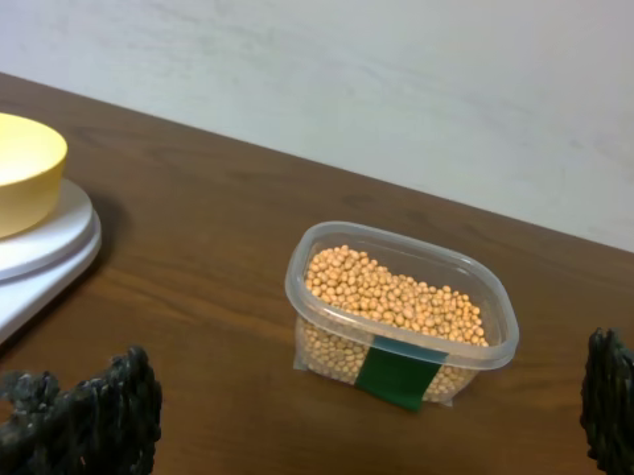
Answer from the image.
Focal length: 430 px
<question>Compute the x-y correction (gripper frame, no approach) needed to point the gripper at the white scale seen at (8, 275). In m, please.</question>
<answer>left 0.218 m; down 0.060 m</answer>
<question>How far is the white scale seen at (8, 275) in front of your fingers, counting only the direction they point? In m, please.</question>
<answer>about 0.155 m</answer>
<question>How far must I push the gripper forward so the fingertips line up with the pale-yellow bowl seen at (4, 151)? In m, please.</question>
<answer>about 0.240 m</answer>
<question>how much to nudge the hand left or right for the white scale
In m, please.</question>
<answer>left 0.218 m</answer>
